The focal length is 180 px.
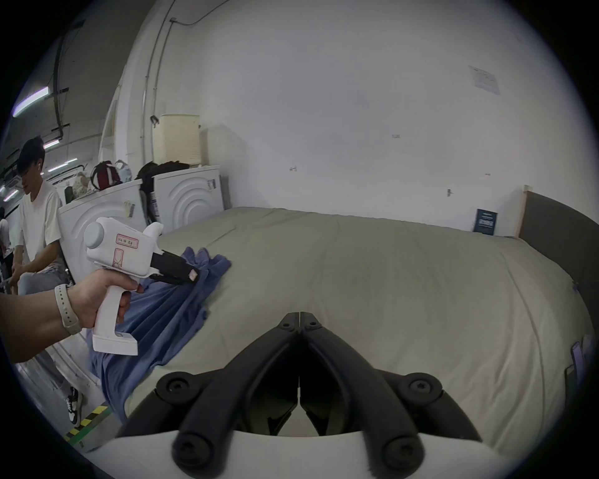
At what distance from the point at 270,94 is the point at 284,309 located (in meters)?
1.33

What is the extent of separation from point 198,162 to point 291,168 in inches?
33.34

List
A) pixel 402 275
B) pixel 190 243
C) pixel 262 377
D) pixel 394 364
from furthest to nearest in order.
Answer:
1. pixel 190 243
2. pixel 402 275
3. pixel 394 364
4. pixel 262 377

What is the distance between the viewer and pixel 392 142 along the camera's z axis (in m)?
0.79

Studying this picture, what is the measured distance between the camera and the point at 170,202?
902 mm

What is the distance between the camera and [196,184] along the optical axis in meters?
1.06

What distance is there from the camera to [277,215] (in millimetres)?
998

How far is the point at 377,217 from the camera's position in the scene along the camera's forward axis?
0.99 metres

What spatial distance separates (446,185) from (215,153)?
1.75 m

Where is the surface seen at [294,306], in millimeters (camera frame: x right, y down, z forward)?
(-11, 133, 336)

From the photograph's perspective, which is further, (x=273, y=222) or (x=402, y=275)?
(x=273, y=222)

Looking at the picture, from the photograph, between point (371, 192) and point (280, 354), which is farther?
point (371, 192)

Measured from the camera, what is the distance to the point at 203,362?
21.0 cm

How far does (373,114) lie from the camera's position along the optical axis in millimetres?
774

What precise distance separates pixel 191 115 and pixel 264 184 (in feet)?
2.98

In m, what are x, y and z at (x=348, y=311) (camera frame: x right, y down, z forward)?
(0.093, 0.137, 0.314)

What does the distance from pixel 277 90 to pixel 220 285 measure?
1.26 meters

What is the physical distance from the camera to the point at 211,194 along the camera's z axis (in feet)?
3.95

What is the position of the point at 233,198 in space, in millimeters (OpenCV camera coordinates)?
(-569, -354, 1431)

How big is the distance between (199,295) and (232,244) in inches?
12.09

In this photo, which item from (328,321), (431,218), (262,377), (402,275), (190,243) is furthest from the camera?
(431,218)

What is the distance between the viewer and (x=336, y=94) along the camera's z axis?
0.81 m
